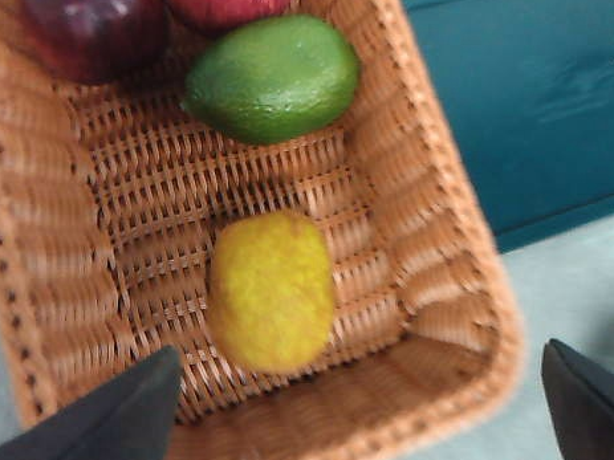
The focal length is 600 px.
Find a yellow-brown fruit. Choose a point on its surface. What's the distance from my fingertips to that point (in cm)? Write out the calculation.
Where the fingertips would meet: at (368, 360), depth ≈ 12.3 cm
Yellow-brown fruit: at (272, 293), depth ≈ 24.8 cm
Forward = object depth - fingertip depth = 24.8 - 12.3 = 12.5 cm
Right of the fingertips ≈ -3.9 cm
Down from the fingertips ≈ 0.3 cm
Straight-line distance = √(forward² + right² + down²) = √(12.5² + (-3.9)² + 0.3²) = 13.1 cm
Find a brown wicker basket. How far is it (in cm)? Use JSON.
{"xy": [440, 228], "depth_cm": 27.7}
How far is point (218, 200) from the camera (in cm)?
30.3
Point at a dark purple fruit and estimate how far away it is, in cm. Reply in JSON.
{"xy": [88, 8], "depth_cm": 25.0}
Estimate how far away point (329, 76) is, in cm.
27.5
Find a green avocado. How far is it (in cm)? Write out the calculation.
Position in the image: (275, 78)
Opposite edges: (186, 109), (354, 53)
Size in the image = √((354 - 186)² + (109 - 53)²) = 177 px
Actual size ≈ 8.2 cm
Depth = focal length · actual size / size in the image = 600 · 8.2 / 177 = 27.8 cm
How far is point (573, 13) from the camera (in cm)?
38.1
